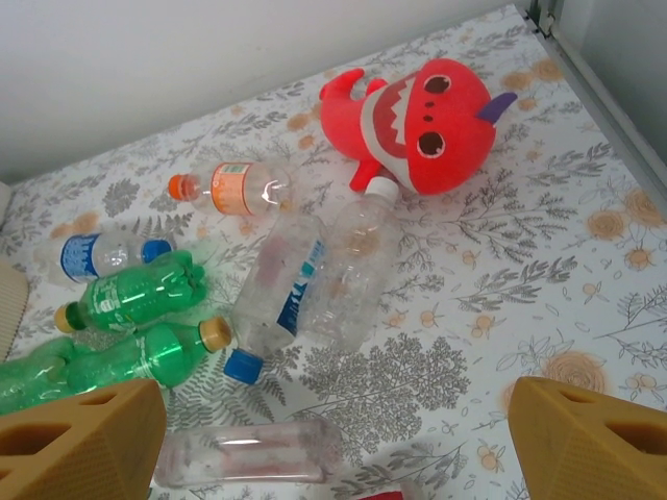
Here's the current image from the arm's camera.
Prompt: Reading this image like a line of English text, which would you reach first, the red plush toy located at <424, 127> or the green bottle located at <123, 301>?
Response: the green bottle

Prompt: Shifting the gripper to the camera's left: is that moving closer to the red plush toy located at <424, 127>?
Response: no

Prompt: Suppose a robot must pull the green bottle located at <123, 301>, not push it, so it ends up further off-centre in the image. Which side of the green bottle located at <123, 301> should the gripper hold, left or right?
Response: left

